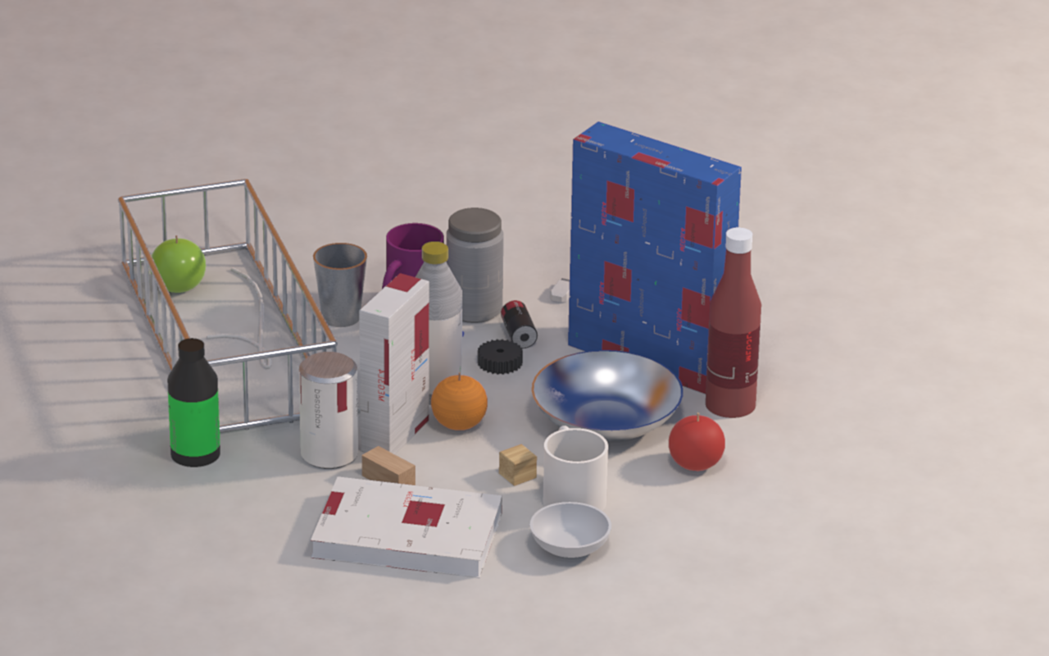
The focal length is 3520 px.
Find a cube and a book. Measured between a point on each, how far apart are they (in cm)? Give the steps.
Cube: at (517, 465), depth ≈ 398.7 cm
Book: at (407, 527), depth ≈ 388.3 cm
Difference across the image ≈ 13.7 cm
Depth difference = 398.7 − 388.3 = 10.4 cm
Straight-line distance = √(difference across the image² + depth difference²) = √(13.7² + 10.4²) = 17.2 cm
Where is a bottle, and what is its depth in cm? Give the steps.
Position in the image: (734, 333)
Opposite edges: (709, 321), (759, 324)
Size in the image = √((759 − 709)² + (324 − 321)²) = 50 px
Real size ≈ 5.9 cm
Distance from the camera = focal length × real size / size in the image = 3520 × 5.9 / 50 = 415.4 cm
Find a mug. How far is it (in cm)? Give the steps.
Position in the image: (575, 467)
Opposite edges: (543, 466), (606, 469)
Size in the image = √((606 − 543)² + (469 − 466)²) = 63 px
Real size ≈ 7.0 cm
Distance from the camera = focal length × real size / size in the image = 3520 × 7.0 / 63 = 391.1 cm
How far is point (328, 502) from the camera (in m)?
3.924
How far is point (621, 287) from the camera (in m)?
4.176
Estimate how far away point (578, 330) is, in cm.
424.5
